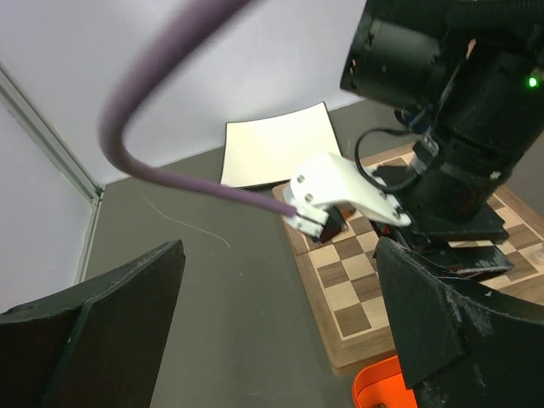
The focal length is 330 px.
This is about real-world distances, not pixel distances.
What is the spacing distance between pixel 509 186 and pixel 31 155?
2.480 feet

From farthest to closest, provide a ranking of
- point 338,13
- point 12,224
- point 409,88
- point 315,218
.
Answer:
point 338,13
point 12,224
point 315,218
point 409,88

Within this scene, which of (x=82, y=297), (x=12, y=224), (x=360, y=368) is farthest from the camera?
(x=12, y=224)

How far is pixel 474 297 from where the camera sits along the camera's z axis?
0.081 metres

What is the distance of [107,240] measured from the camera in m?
0.567

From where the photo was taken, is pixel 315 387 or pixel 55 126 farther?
pixel 55 126

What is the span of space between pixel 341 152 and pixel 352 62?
391mm

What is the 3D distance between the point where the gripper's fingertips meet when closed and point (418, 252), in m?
0.126

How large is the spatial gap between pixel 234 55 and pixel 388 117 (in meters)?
0.314

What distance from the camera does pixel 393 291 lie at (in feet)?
0.407

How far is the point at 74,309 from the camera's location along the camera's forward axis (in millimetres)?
73

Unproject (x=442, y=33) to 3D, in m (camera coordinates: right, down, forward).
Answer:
(0.085, -0.088, 0.169)

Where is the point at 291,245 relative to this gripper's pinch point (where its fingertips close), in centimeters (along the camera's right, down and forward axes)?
(1.9, 3.4, 28.8)

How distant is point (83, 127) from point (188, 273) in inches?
15.13

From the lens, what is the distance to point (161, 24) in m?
0.558

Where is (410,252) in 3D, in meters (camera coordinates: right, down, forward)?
(0.049, 0.018, 0.120)

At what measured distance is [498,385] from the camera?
0.218 feet

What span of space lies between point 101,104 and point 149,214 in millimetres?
231

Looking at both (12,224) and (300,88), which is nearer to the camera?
(12,224)

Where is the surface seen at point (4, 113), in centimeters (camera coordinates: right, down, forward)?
(-44.3, -14.8, 53.5)

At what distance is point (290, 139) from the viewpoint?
0.624 meters

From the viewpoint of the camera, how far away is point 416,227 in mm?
228

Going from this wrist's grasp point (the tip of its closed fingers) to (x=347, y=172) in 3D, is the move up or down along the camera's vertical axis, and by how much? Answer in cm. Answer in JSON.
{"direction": "up", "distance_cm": 4.1}

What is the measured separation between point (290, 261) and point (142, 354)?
35.0 cm

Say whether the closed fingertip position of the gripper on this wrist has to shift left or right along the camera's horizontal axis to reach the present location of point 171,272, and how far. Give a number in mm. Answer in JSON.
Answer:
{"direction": "left", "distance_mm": 43}

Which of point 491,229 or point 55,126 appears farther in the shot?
point 55,126

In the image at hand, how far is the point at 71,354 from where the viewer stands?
0.233 feet
